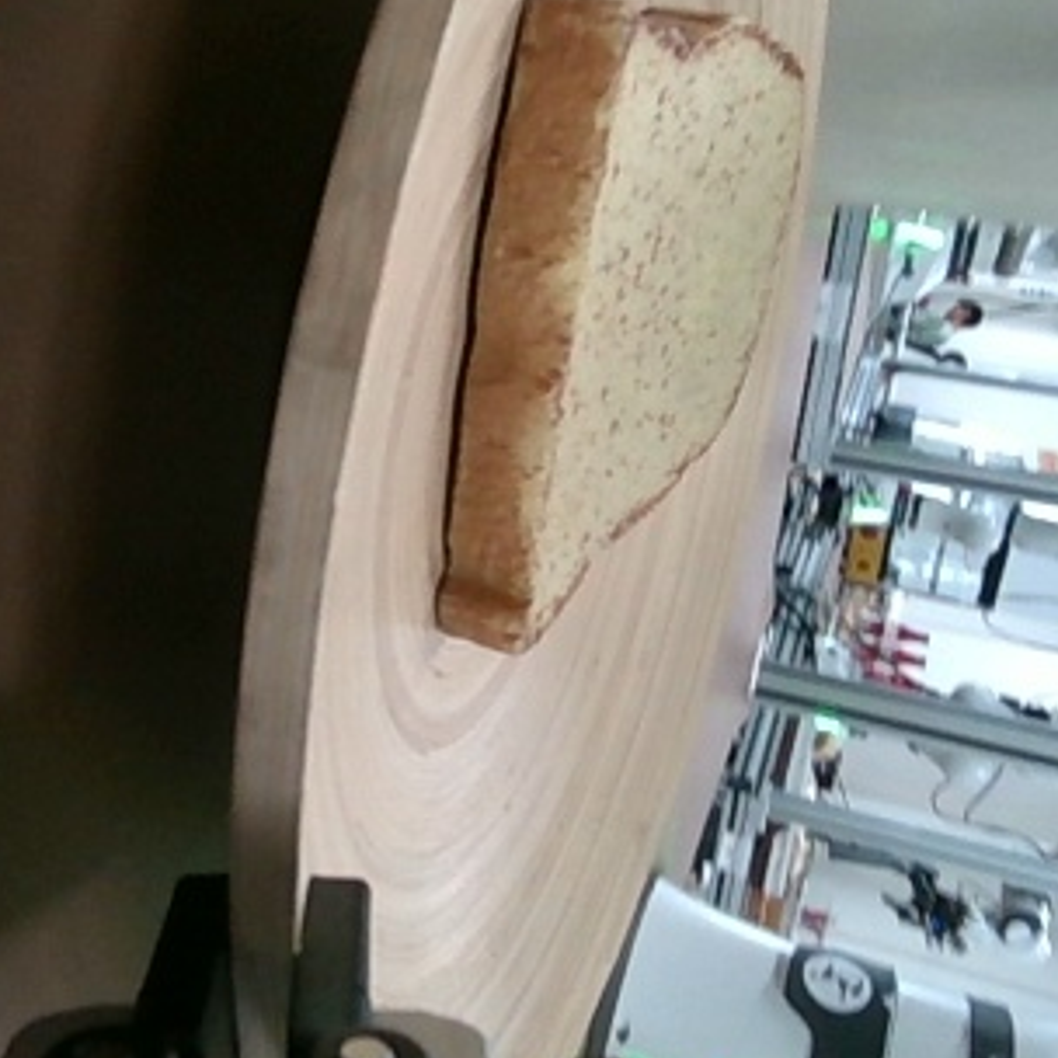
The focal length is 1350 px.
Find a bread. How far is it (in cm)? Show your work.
Pixel: (603, 311)
Endpoints: (566, 607), (677, 12)
Span in pixels = √((677 - 566)² + (607 - 12)²) = 605 px
Physical span ≈ 10.3 cm
Distance from the camera = focal length · physical span / span in pixels = 1350 · 10.3 / 605 = 23.0 cm
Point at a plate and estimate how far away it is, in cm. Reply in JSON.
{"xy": [412, 763], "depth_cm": 23.1}
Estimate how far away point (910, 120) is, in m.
0.57
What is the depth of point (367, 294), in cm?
13.1
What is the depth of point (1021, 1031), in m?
0.73
